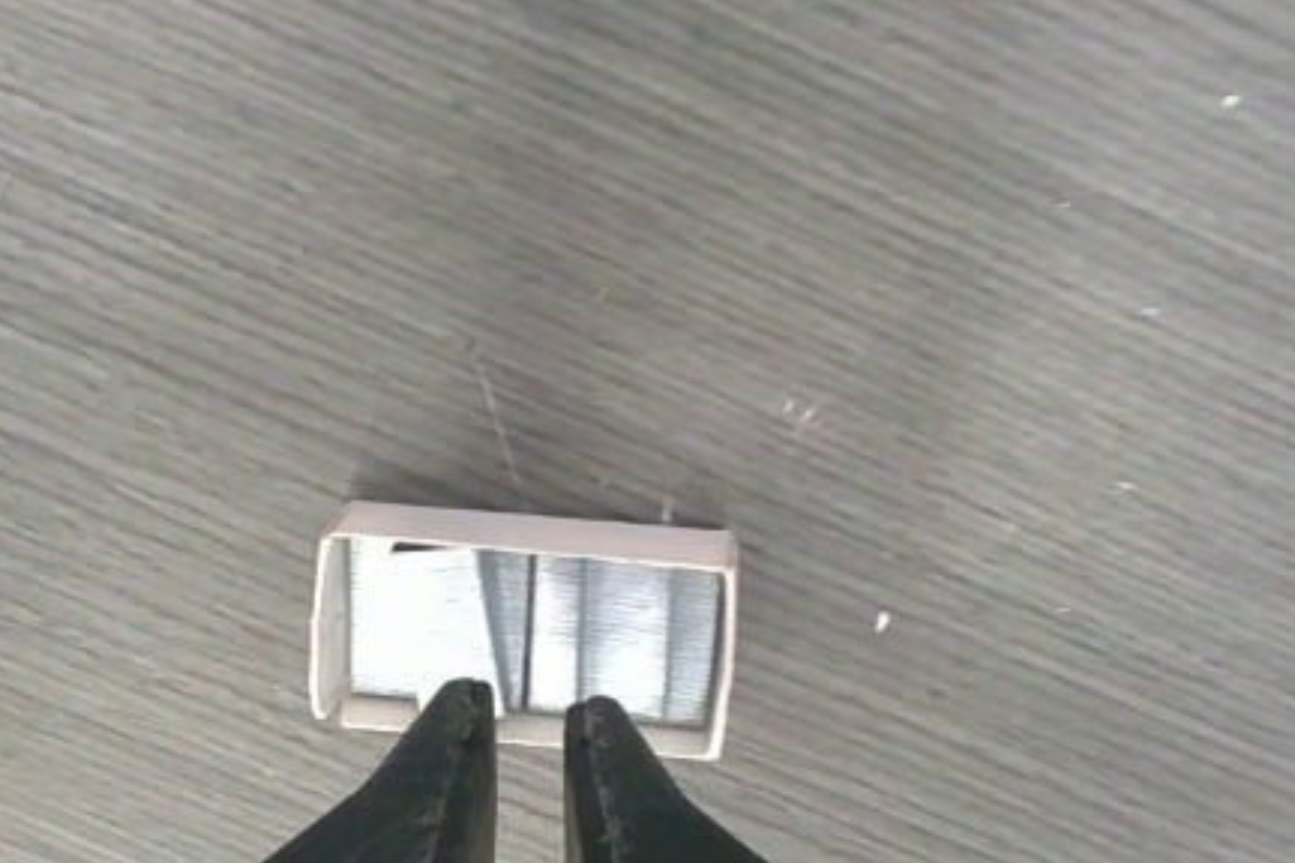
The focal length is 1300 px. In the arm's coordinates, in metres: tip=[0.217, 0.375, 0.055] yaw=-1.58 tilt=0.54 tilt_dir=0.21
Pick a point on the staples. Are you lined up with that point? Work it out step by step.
Staples: pixel (544, 624)
Spot straight below the gripper: (561, 615)
Offset right in the image ≈ -0.002 m
Offset up in the image ≈ -0.002 m
Image right, in the arm's axes = (cos(yaw), sin(yaw)) = (cos(-1.58), sin(-1.58)) = (-0.009, -1.000)
Image up, in the arm's axes = (-sin(yaw), cos(yaw)) = (1.000, -0.009)
Move = offset right × image right + offset up × image up = -0.002 × (-0.009, -1.000) + (-0.002) × (1.000, -0.009) = (-0.002, 0.002) m
Goal = tip + move = (0.217, 0.375) + (-0.002, 0.002) = (0.215, 0.377) m
Length of the move = √((-0.002)² + 0.002²) = 0.003 m
Lined up (within 0.02 m)? 0.003 < 0.02, so yes
